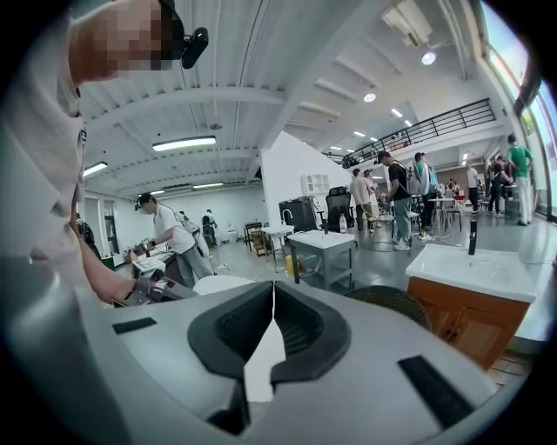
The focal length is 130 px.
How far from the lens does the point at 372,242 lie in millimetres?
2104

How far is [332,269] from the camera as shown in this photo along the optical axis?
49.55 inches

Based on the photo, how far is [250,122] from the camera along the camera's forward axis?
86.73 inches

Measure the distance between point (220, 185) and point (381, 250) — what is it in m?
5.599

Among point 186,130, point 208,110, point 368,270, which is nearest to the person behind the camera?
point 368,270

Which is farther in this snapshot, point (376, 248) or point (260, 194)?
point (260, 194)

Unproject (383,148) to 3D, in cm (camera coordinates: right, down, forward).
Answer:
(472.7, -318.5, 453.1)

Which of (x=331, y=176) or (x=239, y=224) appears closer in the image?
(x=331, y=176)

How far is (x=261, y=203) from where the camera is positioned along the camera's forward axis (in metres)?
5.619

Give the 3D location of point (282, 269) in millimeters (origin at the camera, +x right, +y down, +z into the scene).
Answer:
(90, 983, 2448)

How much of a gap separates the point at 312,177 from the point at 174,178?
5054 millimetres

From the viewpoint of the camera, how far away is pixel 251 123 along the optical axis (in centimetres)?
224.5

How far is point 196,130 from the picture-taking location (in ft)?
6.655

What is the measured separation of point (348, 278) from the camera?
4.245 ft

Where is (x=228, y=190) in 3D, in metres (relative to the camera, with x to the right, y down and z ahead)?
(-2.050, -1.184, 5.225)

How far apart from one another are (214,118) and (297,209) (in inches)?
95.98

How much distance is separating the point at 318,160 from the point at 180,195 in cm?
552.5

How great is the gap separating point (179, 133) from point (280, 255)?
338.0cm

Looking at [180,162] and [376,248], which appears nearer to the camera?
[376,248]

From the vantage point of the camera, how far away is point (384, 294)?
49.7cm

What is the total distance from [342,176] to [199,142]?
16.440 feet

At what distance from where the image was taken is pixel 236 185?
17.459 feet

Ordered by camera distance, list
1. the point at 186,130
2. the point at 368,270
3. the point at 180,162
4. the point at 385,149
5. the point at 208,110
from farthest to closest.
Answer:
the point at 385,149, the point at 180,162, the point at 186,130, the point at 208,110, the point at 368,270
